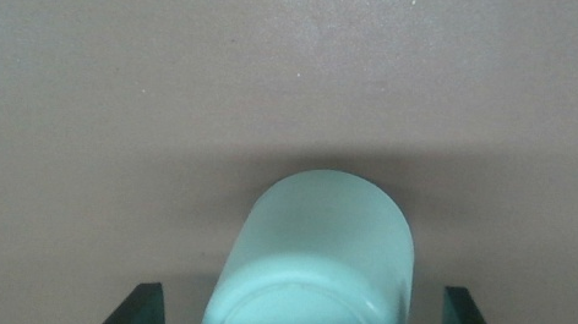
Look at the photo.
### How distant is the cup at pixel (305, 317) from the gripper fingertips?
Approx. 1.7 inches

